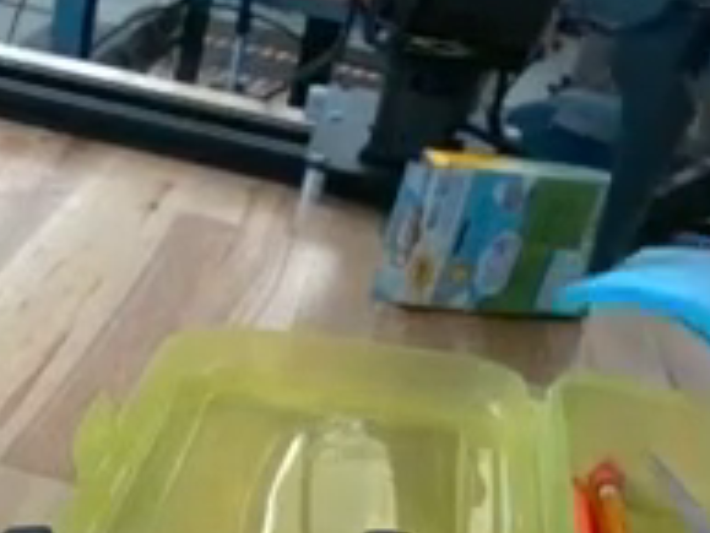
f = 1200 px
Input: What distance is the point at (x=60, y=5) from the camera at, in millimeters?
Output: About 1702 millimeters.
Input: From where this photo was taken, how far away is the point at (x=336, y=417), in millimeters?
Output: Approximately 479 millimeters.
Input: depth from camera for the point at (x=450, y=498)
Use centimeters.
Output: Around 44.2 centimeters.
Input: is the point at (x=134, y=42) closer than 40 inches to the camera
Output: nope
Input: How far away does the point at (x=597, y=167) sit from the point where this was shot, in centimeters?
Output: Maybe 64.7 centimeters.
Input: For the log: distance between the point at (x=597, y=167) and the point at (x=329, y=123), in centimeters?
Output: They're about 17.6 centimeters apart.
